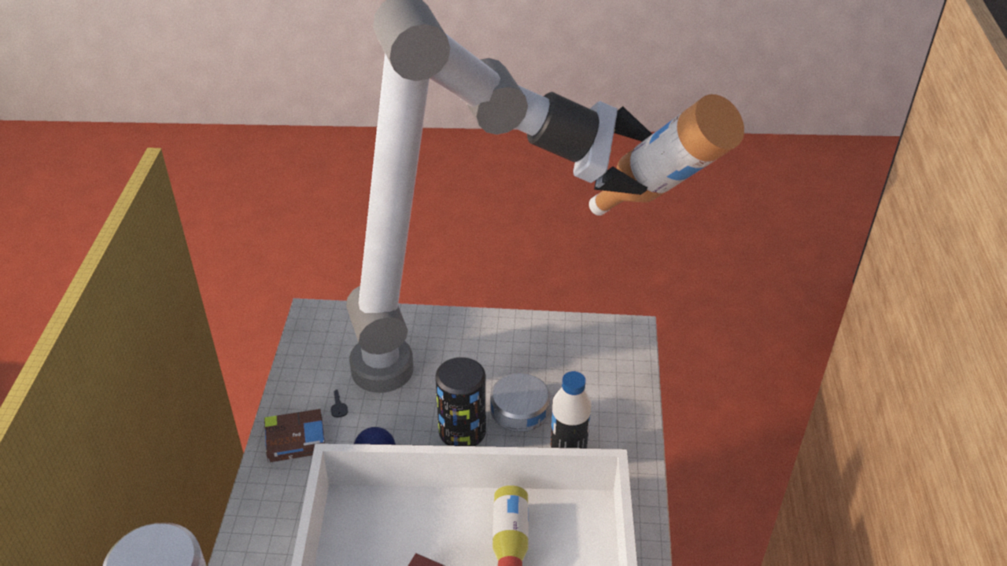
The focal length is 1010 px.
The distance between the camera and the bottle seen at 571,413 comes out to 129 cm.
The distance between the camera and the box seen at 293,435 comes out to 137 cm.
The distance between the camera and the can seen at 520,402 comes out to 140 cm.
The distance between the camera and the key seen at 338,406 comes out to 143 cm.
